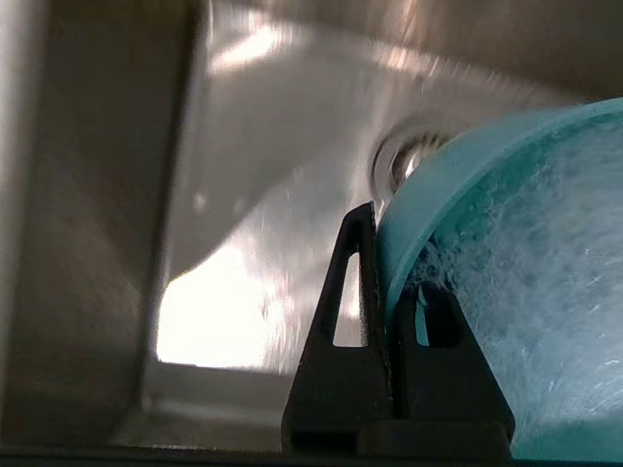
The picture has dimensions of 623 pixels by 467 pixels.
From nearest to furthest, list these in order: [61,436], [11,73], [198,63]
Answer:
[11,73], [61,436], [198,63]

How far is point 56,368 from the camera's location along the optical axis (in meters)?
0.236

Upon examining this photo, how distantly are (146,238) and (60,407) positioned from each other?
0.137m

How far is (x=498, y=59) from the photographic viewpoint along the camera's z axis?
35.7cm

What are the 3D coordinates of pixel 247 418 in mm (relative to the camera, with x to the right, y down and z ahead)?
(-60, 178, 401)

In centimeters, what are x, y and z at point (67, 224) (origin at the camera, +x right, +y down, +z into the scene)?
(-12.5, -0.4, 22.2)

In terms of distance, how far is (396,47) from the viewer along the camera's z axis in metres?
0.360

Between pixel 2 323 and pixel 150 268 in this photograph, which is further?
pixel 150 268

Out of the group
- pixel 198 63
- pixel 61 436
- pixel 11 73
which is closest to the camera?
pixel 11 73

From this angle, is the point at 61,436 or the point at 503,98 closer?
the point at 61,436

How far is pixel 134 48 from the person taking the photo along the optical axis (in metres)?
0.256

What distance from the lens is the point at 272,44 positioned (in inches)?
14.16

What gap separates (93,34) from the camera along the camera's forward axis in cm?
20.9

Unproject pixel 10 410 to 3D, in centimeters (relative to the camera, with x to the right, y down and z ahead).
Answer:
(-13.8, 8.2, 19.8)

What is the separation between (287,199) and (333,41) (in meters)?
0.142

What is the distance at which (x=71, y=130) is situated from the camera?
0.684 feet

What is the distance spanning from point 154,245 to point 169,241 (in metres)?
0.014

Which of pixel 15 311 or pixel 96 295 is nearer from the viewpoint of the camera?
pixel 15 311

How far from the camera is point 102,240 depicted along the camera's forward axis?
26.5cm

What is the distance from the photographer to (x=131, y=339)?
35.3 centimetres

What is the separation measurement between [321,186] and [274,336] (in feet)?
0.485

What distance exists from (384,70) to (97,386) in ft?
1.117

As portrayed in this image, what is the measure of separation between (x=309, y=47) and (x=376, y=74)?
6.3 cm
